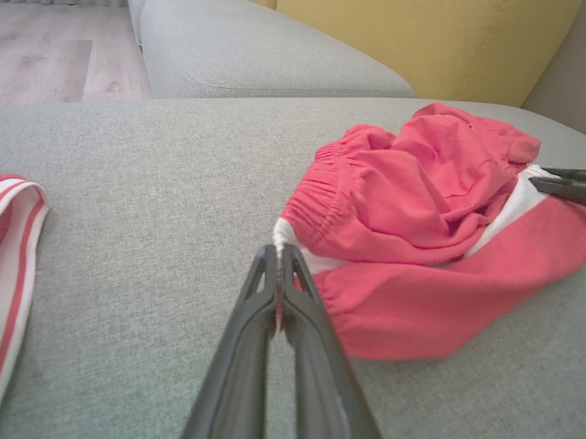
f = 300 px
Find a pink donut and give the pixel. not found
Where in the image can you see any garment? <425, 200>
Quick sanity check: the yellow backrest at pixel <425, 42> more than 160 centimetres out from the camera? nope
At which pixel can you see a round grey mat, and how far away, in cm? not found
